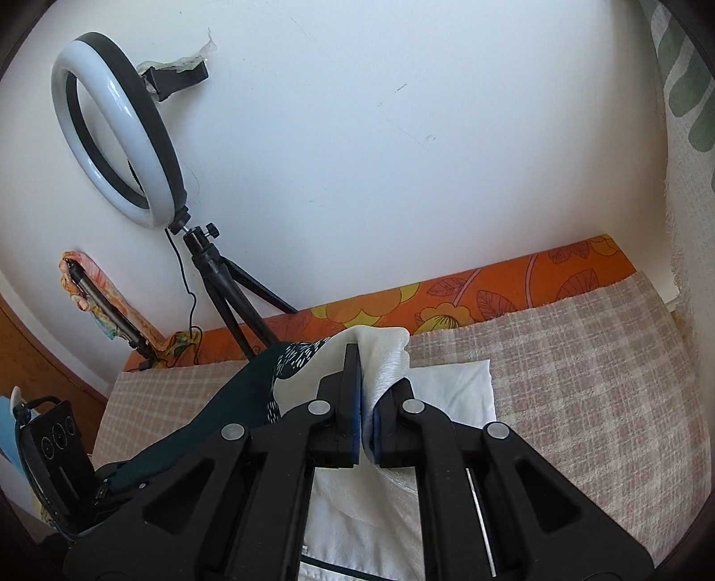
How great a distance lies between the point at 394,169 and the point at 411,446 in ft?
0.779

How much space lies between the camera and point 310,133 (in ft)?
0.739

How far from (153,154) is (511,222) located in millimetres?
345

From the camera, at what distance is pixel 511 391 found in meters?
0.213

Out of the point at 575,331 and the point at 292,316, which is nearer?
the point at 575,331

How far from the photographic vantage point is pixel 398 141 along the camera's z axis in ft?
0.740

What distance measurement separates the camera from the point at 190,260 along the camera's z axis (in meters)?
0.344

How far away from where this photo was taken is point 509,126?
197 millimetres

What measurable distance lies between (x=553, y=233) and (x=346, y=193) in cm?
25.3

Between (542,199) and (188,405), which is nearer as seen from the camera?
(542,199)

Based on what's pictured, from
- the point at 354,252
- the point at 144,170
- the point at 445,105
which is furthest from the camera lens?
the point at 354,252

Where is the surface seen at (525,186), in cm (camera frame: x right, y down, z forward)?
(17.5, -10.0, 23.8)

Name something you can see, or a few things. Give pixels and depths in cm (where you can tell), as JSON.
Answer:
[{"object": "folded white cloth", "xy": [456, 389], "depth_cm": 21.3}, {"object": "ring light", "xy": [116, 130]}, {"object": "orange flowered sheet", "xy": [492, 295], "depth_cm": 30.0}]

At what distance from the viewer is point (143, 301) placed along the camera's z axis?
1.416 feet

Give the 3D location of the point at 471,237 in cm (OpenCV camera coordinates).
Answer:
(13.0, -5.1, 29.6)

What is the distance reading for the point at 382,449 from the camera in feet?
0.217

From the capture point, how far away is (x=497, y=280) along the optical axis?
31.1 cm
